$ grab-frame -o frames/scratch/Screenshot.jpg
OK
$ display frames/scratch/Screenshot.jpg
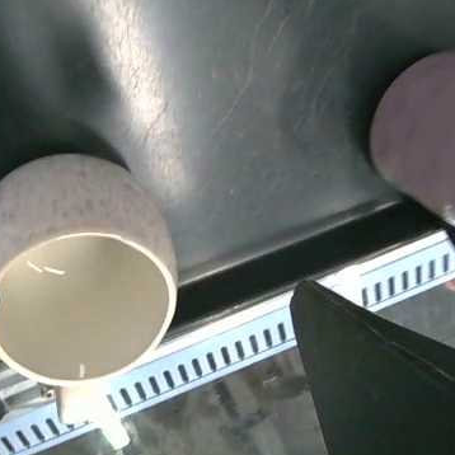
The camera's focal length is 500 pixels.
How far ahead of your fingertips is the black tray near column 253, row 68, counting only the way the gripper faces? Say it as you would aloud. Fifteen centimetres
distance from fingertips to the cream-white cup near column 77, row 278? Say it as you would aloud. Twelve centimetres
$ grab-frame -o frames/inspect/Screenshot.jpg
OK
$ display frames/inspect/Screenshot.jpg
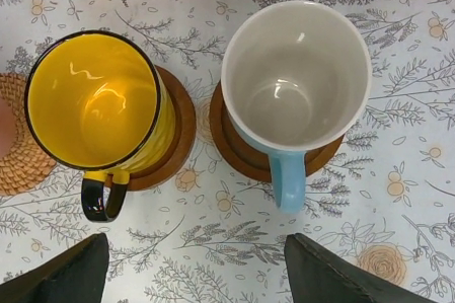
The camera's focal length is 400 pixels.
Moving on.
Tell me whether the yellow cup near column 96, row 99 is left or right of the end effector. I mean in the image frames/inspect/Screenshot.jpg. Left
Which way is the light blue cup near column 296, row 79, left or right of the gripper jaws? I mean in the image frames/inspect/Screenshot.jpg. Right
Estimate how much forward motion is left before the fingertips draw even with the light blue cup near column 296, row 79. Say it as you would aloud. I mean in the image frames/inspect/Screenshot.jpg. Eighteen centimetres
